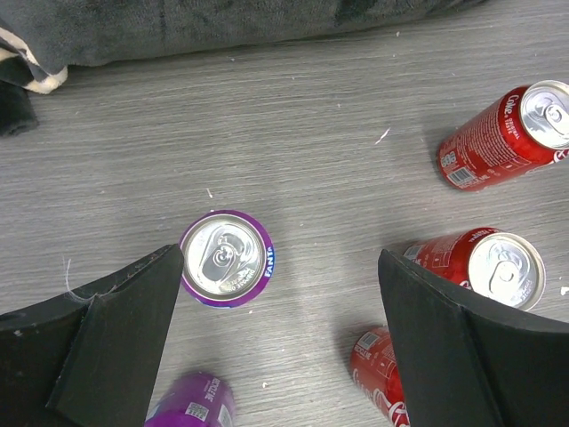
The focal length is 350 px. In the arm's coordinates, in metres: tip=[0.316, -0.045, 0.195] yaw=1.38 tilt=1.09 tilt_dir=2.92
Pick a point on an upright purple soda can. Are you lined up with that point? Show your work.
Upright purple soda can: at (227, 258)
Spot straight below the gripper: (272, 265)
Gap right in the image ≈ -0.028 m
Gap up in the image ≈ 0.003 m
Image right, in the arm's axes = (cos(yaw), sin(yaw)) = (cos(1.38), sin(1.38)) = (0.190, 0.982)
Image up, in the arm's axes = (-sin(yaw), cos(yaw)) = (-0.982, 0.190)
Move = gap right · image right + gap up · image up = -0.028 · (0.190, 0.982) + 0.003 · (-0.982, 0.190) = (-0.008, -0.027) m
New position = tip + move = (0.316, -0.045) + (-0.008, -0.027) = (0.308, -0.072) m
Distance to move = √((-0.008)² + (-0.027)²) = 0.028 m
Lined up (within 0.02 m)? 0.028 ≥ 0.02, so no
